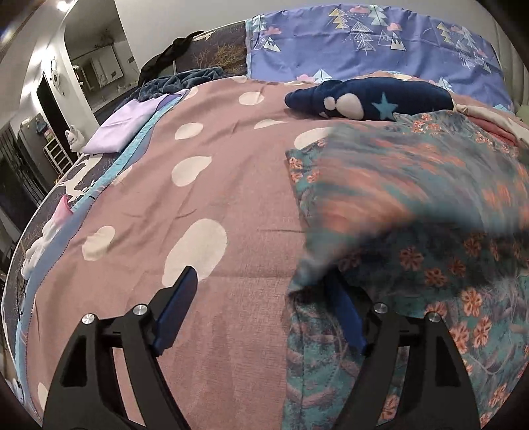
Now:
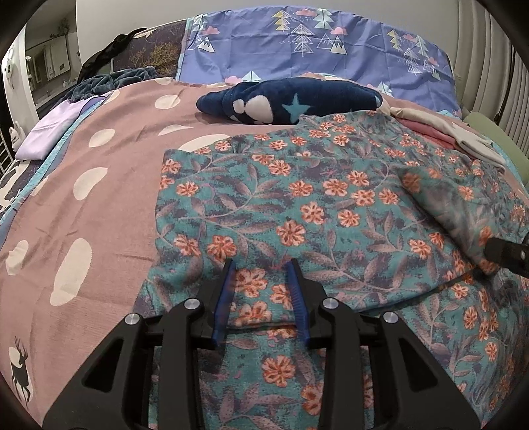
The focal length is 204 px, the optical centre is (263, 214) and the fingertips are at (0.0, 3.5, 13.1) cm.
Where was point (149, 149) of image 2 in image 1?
[257, 139]
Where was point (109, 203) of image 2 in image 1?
[234, 186]
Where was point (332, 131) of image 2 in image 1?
[426, 129]
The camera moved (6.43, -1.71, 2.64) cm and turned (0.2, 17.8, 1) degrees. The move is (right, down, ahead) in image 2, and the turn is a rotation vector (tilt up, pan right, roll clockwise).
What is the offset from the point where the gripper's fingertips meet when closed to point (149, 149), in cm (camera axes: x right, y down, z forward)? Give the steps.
Same point in image 1: (257, 139)
Lens distortion: too large to triangulate
Estimated depth: about 24.8 cm
Right of the camera: about -16.2 cm
Down from the camera: about -9.4 cm
Offset = (right, down, depth) - fingertips = (-16.2, -9.4, 24.8) - (0.0, 3.5, 13.1) = (-16.2, -12.9, 11.7) cm
Would the fingertips close on that exact spot? no
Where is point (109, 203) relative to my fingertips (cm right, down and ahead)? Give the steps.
Same point in image 1: (234, 186)
Lens distortion: too large to triangulate
Estimated depth: about 17.0 cm
Right of the camera: about -16.2 cm
Down from the camera: about -1.2 cm
Offset = (right, down, depth) - fingertips = (-16.2, -1.2, 17.0) - (0.0, 3.5, 13.1) = (-16.2, -4.7, 3.9) cm
Would the fingertips close on that exact spot? no
